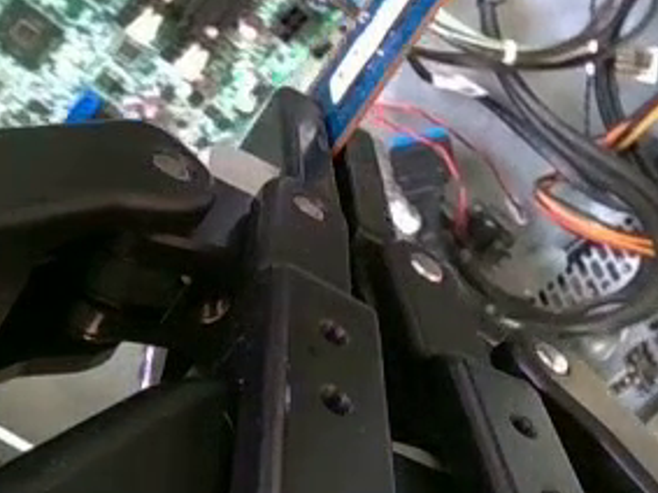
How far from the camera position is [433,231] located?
0.31 m

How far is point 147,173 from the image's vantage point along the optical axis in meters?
0.11

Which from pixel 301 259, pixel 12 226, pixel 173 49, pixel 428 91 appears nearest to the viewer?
pixel 12 226

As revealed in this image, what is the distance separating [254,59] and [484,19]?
3.36 inches

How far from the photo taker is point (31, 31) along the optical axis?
331 mm

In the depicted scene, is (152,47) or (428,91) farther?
(428,91)

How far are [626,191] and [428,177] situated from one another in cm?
6.6

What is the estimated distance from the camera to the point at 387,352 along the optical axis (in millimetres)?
113

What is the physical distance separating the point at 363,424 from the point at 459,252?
0.24m

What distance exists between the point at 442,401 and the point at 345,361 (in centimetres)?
1.4

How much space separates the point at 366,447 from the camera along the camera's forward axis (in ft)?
0.26

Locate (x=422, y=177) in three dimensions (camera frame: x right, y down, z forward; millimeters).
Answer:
(33, -25, 329)

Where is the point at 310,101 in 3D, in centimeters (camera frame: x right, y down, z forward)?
(-0.3, -2.5, 16.0)

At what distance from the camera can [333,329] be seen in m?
0.10

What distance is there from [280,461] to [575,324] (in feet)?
0.75

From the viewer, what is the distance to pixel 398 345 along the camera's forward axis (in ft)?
0.37

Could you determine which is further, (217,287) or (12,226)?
(217,287)

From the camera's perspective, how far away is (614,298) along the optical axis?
1.094ft

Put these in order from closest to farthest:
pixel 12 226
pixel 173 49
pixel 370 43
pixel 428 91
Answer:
pixel 12 226 → pixel 370 43 → pixel 173 49 → pixel 428 91

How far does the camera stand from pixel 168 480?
0.07m

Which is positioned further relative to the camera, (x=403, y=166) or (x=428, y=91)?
(x=428, y=91)

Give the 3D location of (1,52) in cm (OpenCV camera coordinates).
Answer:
(-12.4, -7.3, 33.5)
